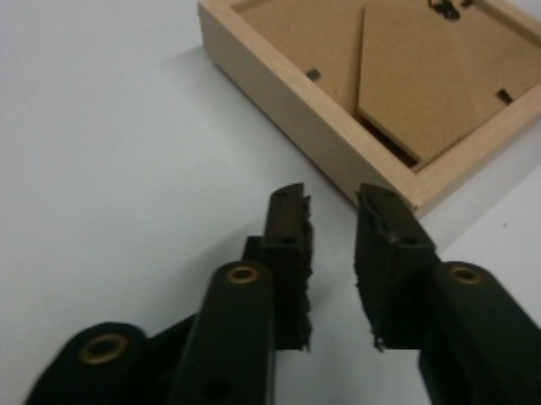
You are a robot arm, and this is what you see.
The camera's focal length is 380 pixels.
(1) what is distance of the spot at (x=533, y=272) to the camera
Tell me briefly.
Solution: Maybe 13.1 cm.
(2) Find the distance between the spot at (x=456, y=139) and the camera. Tell me briefly.
Solution: Maybe 12.2 cm.
(3) Find the distance between the spot at (x=295, y=33) and the camera. Tell me briefly.
Solution: About 15.3 cm from the camera.
